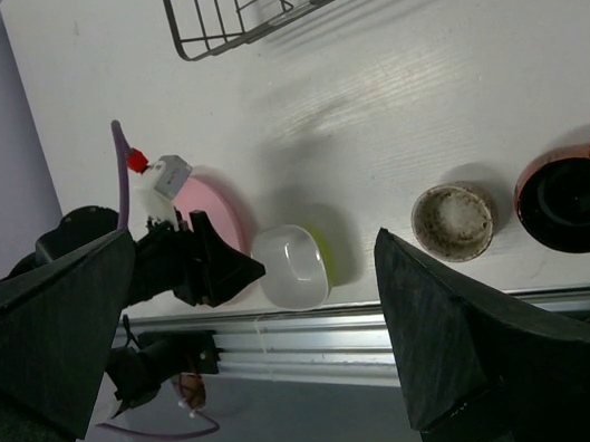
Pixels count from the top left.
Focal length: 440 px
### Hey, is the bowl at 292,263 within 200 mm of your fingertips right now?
no

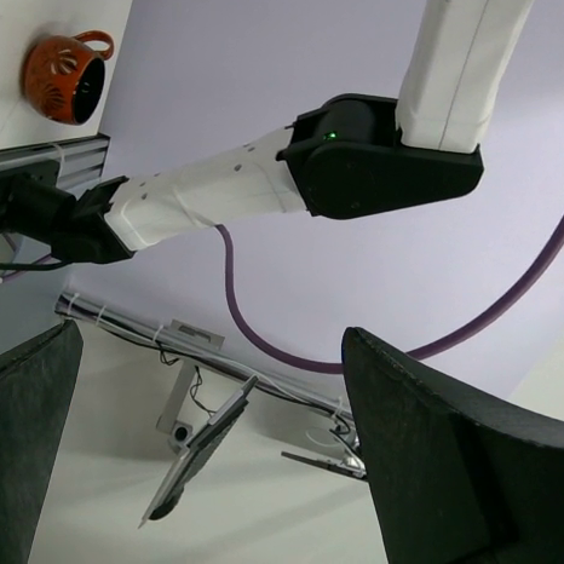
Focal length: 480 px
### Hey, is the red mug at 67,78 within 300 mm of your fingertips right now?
no

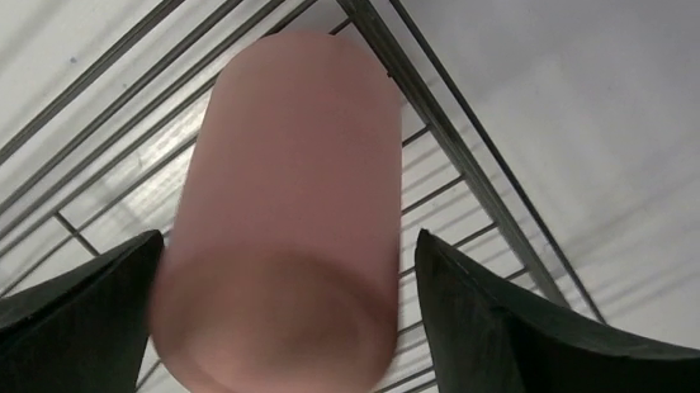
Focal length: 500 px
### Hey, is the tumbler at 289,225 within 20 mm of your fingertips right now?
no

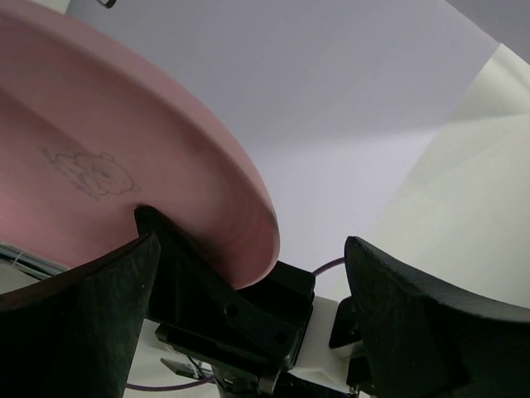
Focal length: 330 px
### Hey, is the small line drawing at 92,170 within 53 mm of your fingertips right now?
no

